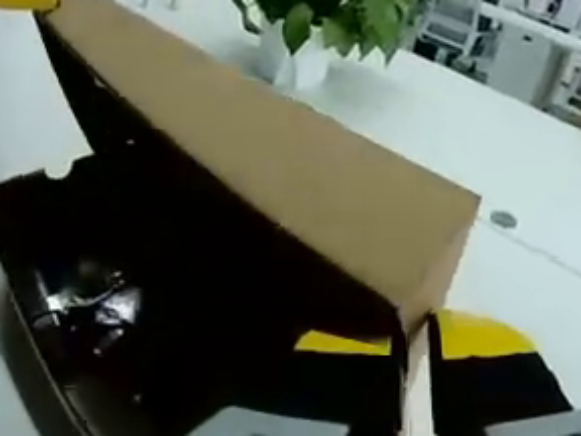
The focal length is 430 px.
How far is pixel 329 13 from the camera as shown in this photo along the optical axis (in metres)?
0.618

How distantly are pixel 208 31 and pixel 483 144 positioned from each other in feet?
2.245

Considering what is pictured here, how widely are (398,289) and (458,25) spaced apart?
3.467 meters

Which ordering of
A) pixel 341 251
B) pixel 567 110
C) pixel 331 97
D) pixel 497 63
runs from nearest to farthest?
pixel 341 251
pixel 331 97
pixel 567 110
pixel 497 63

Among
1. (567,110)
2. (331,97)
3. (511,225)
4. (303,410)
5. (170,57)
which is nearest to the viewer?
(303,410)

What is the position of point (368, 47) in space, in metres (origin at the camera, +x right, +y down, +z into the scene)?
(0.131, -0.300, 0.697)

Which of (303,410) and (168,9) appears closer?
(303,410)

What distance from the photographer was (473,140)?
702 mm

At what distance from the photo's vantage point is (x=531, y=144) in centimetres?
73.6

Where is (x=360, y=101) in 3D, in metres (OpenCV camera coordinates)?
(0.126, -0.213, 0.755)

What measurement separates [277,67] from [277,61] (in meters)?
0.012

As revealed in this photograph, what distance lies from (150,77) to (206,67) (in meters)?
0.022

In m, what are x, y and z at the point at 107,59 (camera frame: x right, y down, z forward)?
(-0.079, -0.058, 0.156)

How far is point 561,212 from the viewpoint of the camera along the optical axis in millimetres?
541

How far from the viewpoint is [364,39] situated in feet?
2.217

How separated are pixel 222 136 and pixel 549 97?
3.466 meters

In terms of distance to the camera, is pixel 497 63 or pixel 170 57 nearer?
pixel 170 57

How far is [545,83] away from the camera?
106.43 inches

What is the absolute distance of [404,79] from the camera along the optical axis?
0.916 m

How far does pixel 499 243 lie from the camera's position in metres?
0.470

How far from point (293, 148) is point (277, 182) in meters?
0.014

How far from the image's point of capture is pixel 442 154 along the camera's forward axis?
0.638 m
